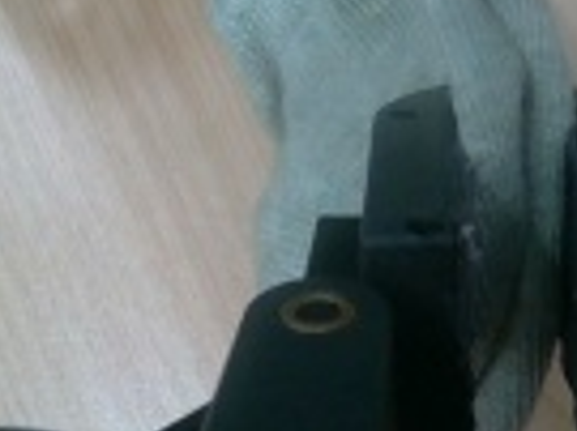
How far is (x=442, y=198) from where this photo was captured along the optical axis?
0.271 feet

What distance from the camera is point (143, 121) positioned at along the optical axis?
195mm

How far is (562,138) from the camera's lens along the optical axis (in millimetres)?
98

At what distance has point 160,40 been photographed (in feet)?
0.650

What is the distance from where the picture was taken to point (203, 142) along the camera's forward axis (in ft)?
0.632

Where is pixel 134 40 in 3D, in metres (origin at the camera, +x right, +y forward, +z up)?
(-0.032, 0.199, 0.037)

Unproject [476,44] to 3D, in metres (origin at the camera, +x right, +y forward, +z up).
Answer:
(0.022, 0.103, 0.020)

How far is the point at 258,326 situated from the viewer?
7.3 cm

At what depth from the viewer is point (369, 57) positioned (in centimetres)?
12.6

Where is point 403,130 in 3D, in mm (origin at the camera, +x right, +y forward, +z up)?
(12, 96, 9)

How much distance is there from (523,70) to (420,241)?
1.39 inches

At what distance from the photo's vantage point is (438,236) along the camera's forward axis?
7.7cm

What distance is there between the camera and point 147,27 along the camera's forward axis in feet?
0.653
